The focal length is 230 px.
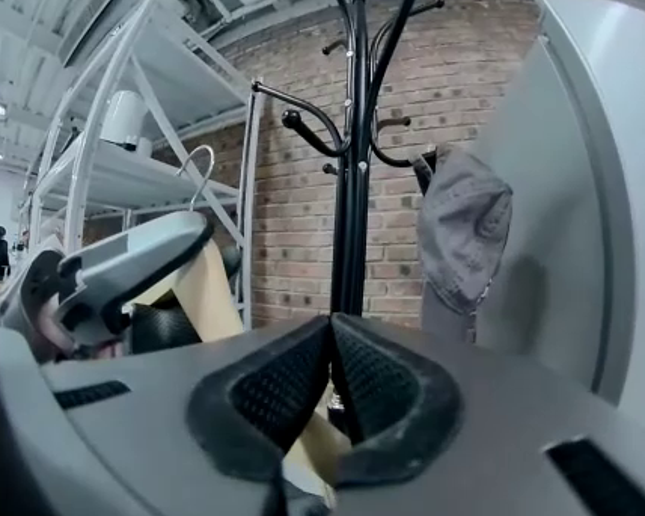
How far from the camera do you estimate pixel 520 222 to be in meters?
0.331

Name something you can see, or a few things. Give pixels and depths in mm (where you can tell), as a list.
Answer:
- rack (353, 171): 305 mm
- beige garment (312, 444)

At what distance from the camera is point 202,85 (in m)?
0.699

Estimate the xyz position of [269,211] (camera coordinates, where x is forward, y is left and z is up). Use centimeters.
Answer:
(93.4, 22.7, 18.9)

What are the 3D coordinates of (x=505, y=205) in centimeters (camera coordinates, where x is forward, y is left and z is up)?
(21.2, -20.9, 5.0)

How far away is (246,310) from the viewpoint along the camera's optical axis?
87.9 cm

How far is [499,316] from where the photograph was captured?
16.86 inches

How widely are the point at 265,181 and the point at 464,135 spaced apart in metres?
0.822

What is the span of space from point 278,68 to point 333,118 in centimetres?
48.7

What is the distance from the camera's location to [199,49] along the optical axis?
3.328ft

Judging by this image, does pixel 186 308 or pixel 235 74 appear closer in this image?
pixel 186 308

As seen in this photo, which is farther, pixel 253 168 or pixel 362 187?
pixel 253 168

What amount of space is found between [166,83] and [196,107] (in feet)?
0.684

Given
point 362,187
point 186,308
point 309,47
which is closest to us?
point 186,308

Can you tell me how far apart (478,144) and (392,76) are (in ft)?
1.710

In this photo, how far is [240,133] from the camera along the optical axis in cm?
98.2

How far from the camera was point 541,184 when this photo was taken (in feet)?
0.825

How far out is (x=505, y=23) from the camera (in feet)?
1.629
